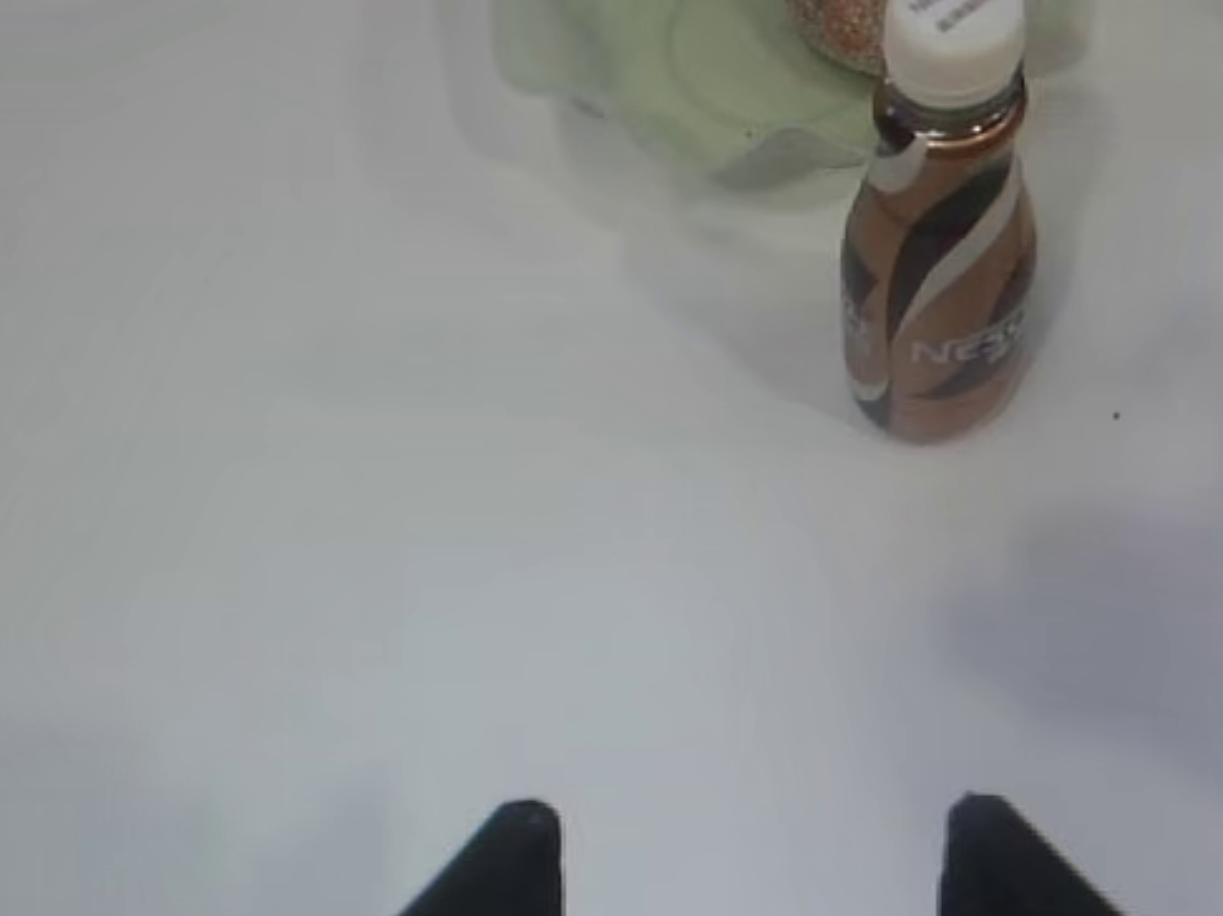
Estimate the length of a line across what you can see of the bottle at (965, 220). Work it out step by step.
Real size: about 4.9 cm
Opposite edges: (849, 220), (1033, 220)
Size in the image = 1033 - 849 = 184 px
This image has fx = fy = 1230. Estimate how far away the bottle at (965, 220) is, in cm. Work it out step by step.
Depth = focal length * real size / size in the image = 1230 * 4.9 / 184 = 32.8 cm
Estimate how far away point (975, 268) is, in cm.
33.5
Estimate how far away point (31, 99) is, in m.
0.529
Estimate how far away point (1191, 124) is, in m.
0.457
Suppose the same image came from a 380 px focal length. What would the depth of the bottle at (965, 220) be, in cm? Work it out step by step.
Depth = focal length * real size / size in the image = 380 * 4.9 / 184 = 10.1 cm
